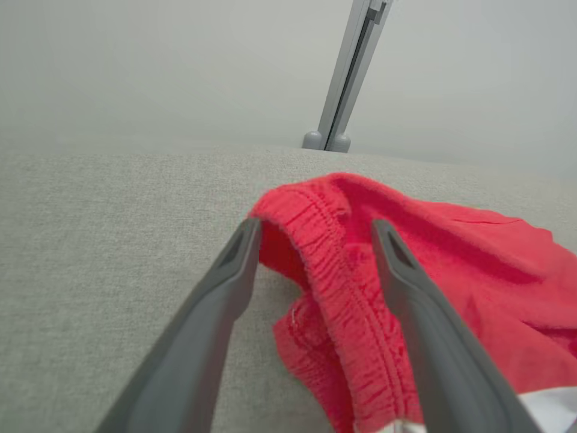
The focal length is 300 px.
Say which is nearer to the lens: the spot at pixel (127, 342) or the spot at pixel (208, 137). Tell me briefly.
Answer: Should be the spot at pixel (127, 342).
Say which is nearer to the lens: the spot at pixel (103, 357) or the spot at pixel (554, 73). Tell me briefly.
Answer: Should be the spot at pixel (103, 357).
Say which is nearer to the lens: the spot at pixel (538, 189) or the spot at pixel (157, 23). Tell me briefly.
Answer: Should be the spot at pixel (538, 189).
